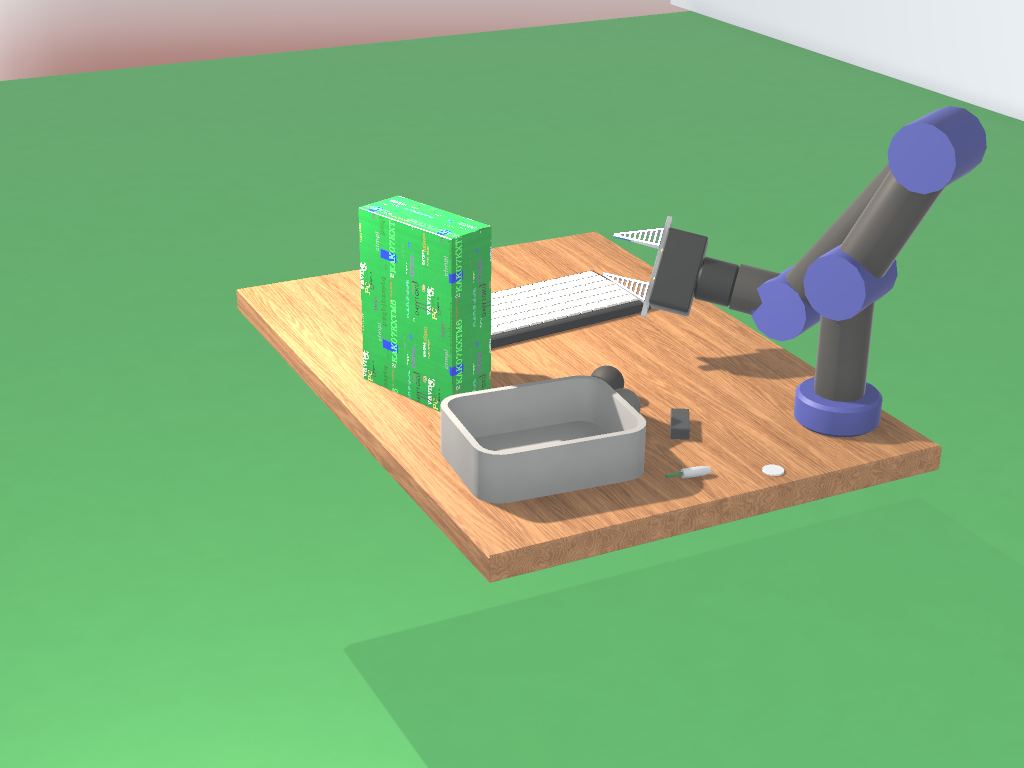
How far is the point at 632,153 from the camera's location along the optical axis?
201.64 inches

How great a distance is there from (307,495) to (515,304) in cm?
111.7

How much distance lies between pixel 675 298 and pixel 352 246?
250.7 cm

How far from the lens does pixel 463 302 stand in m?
1.796

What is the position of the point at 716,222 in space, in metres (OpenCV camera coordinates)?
(0.558, -0.441, 4.541)

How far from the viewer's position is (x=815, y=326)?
3.876 metres

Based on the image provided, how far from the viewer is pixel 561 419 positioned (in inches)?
71.68

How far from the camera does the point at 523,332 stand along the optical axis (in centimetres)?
203.1

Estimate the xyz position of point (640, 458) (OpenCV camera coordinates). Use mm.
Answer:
(132, 76, 1709)

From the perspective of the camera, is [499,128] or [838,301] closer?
[838,301]

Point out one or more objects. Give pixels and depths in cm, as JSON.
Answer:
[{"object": "block", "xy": [679, 423], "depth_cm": 180.1}, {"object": "plug", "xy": [691, 472], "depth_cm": 171.1}]

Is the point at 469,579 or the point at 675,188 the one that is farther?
the point at 675,188

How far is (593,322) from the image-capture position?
2.086m

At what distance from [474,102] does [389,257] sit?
389.8 cm

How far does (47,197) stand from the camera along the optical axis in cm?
468.0

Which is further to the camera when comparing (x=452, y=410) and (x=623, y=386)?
(x=623, y=386)

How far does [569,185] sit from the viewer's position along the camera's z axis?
4.825m

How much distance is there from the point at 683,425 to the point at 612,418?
0.264 ft
